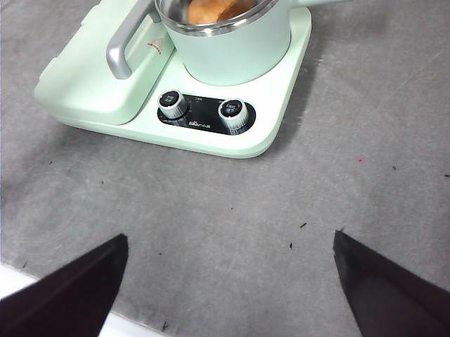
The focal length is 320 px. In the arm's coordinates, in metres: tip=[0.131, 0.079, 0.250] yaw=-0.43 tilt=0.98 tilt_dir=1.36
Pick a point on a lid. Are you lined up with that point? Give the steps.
Lid: at (79, 88)
Going straight down, the gripper lands at: (300, 322)
Gap right in the image ≈ -0.252 m
Gap up in the image ≈ 0.277 m
Image right, in the arm's axes = (cos(yaw), sin(yaw)) = (cos(-0.43), sin(-0.43)) = (0.909, -0.417)
Image up, in the arm's axes = (-sin(yaw), cos(yaw)) = (0.417, 0.909)
Move = gap right × image right + gap up × image up = -0.252 × (0.909, -0.417) + 0.277 × (0.417, 0.909) = (-0.114, 0.357) m
Goal = tip + move = (0.131, 0.079) + (-0.114, 0.357) = (0.017, 0.436) m
Length of the move = √((-0.114)² + 0.357²) = 0.375 m
Lined up (within 0.02 m)? 0.375 ≥ 0.02, so no
